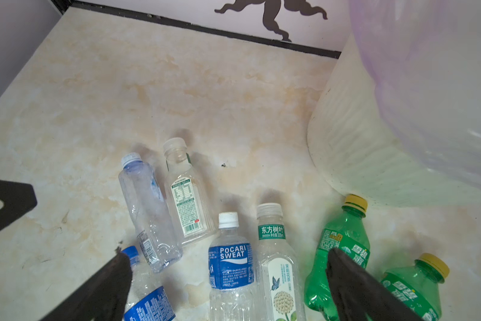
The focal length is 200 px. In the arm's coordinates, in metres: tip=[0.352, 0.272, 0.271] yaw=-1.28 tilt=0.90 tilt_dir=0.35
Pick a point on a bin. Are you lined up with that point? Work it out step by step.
Bin: at (354, 148)
Going straight down, the gripper lands at: (236, 250)
Error right in the picture ≈ 0.145 m
Error up in the picture ≈ 0.104 m
Picture right, in the arm's axes = (cos(yaw), sin(yaw)) = (cos(-1.28), sin(-1.28)) = (0.287, -0.958)
Picture up, in the arm's axes = (-sin(yaw), cos(yaw)) = (0.958, 0.287)
Move = error right × picture right + error up × picture up = 0.145 × (0.287, -0.958) + 0.104 × (0.958, 0.287) = (0.141, -0.109) m
New position = tip + move = (0.352, 0.272) + (0.141, -0.109) = (0.493, 0.163) m
Length of the move = √(0.141² + (-0.109)²) = 0.178 m
Lined up (within 0.02 m)? 0.178 ≥ 0.02, so no
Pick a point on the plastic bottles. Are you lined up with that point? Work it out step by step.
Plastic bottles: at (186, 205)
Going straight down, the gripper lands at: (236, 250)
Error right in the picture ≈ -0.073 m
Error up in the picture ≈ 0.056 m
Picture right, in the arm's axes = (cos(yaw), sin(yaw)) = (cos(-1.28), sin(-1.28)) = (0.287, -0.958)
Picture up, in the arm's axes = (-sin(yaw), cos(yaw)) = (0.958, 0.287)
Move = error right × picture right + error up × picture up = -0.073 × (0.287, -0.958) + 0.056 × (0.958, 0.287) = (0.033, 0.086) m
New position = tip + move = (0.352, 0.272) + (0.033, 0.086) = (0.385, 0.358) m
Length of the move = √(0.033² + 0.086²) = 0.092 m
Lined up (within 0.02 m)? 0.092 ≥ 0.02, so no
